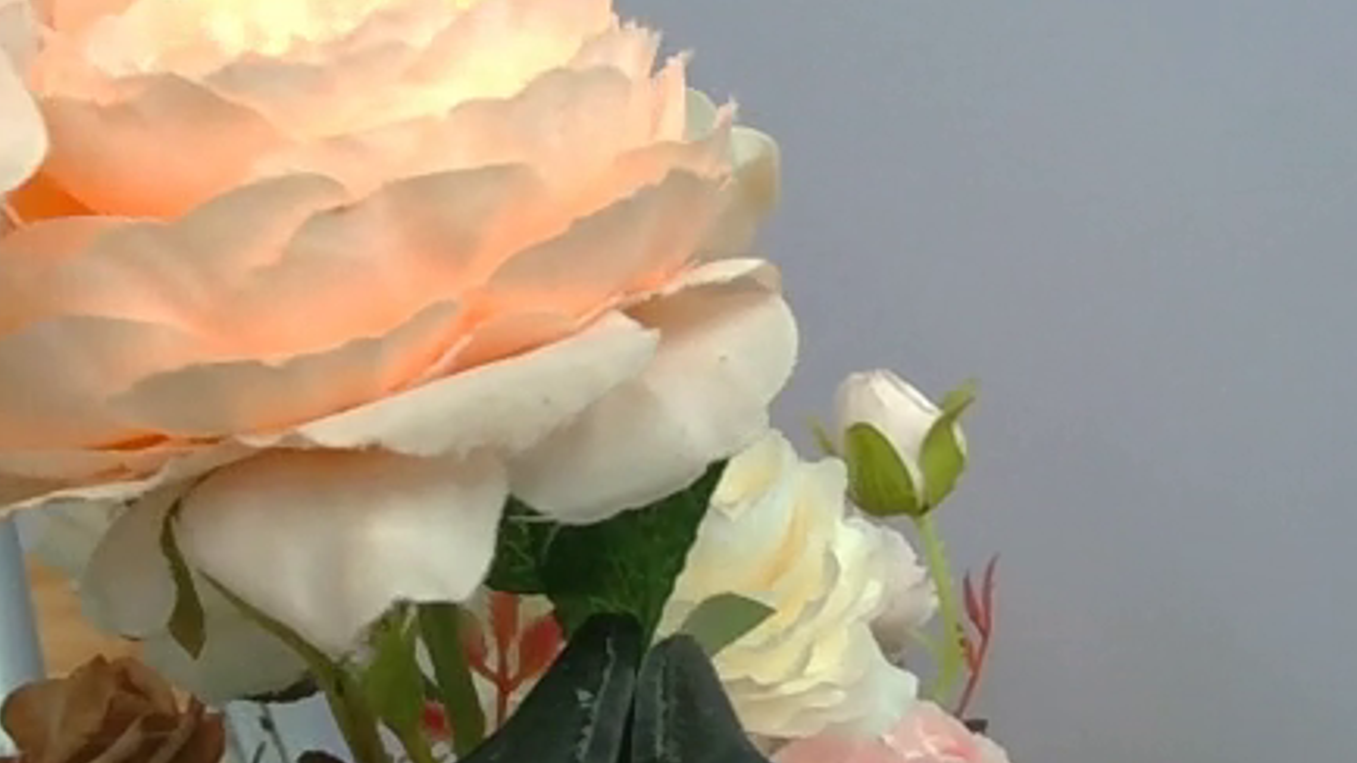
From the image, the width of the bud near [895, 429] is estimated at 28 millimetres.
